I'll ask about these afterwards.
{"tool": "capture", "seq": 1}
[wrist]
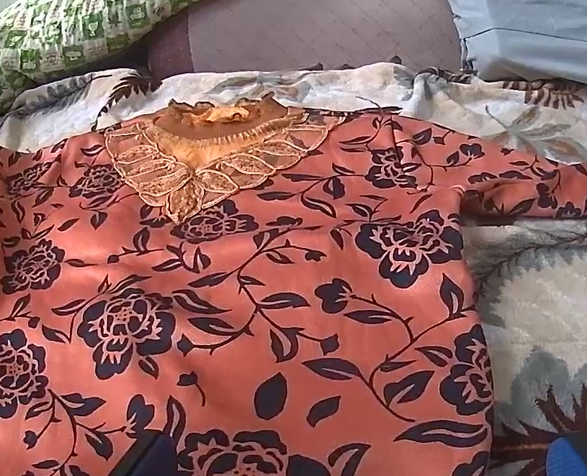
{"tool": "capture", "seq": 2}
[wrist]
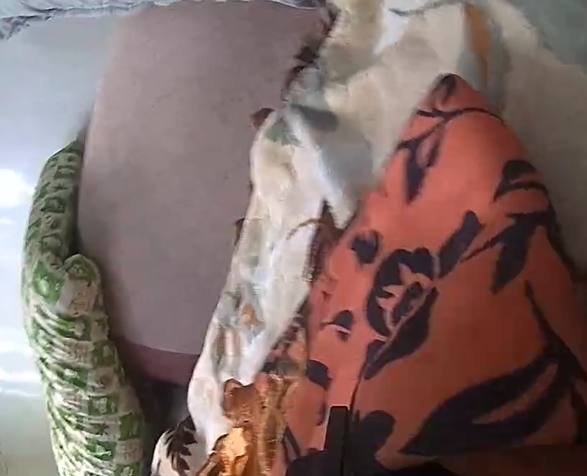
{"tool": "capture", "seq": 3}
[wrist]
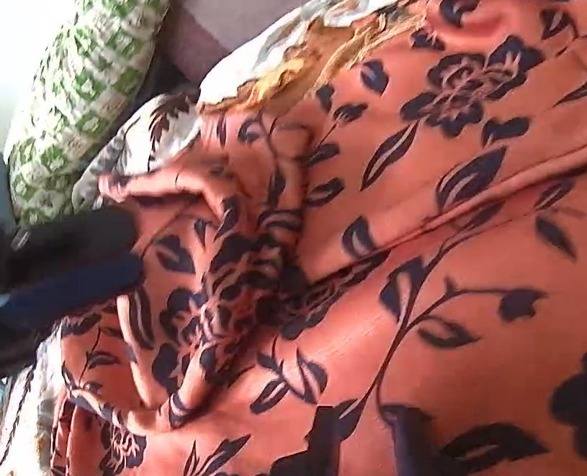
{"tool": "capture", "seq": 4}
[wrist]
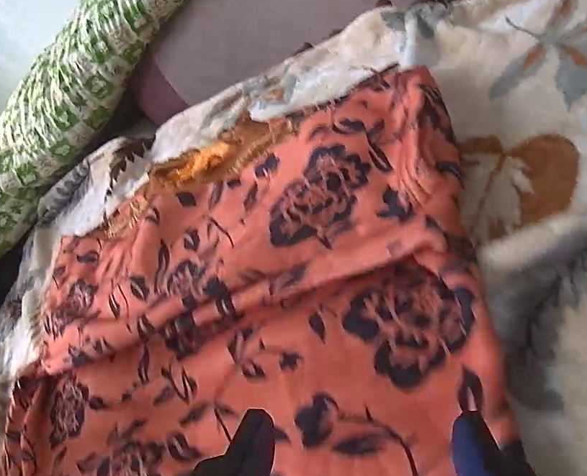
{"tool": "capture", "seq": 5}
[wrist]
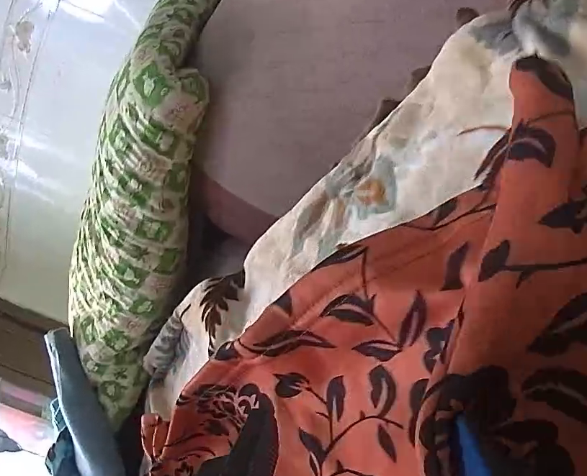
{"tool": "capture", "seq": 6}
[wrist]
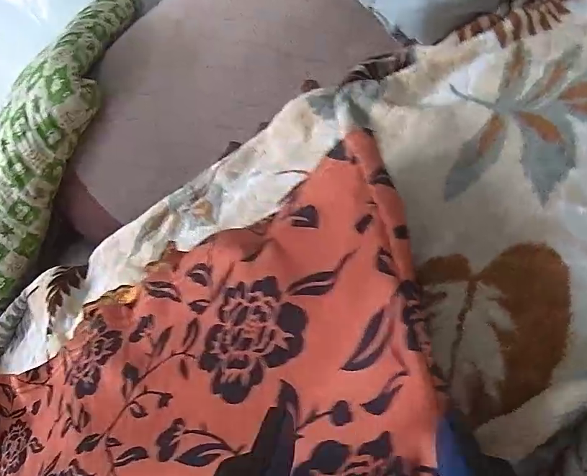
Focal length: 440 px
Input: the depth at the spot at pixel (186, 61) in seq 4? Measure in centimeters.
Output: 61.0
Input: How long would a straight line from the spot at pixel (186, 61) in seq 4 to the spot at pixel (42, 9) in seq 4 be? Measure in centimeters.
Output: 57.3
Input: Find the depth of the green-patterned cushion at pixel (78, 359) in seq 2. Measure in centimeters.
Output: 47.8
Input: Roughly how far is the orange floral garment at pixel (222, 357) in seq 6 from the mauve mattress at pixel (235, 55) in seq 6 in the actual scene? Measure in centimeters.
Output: 37.6
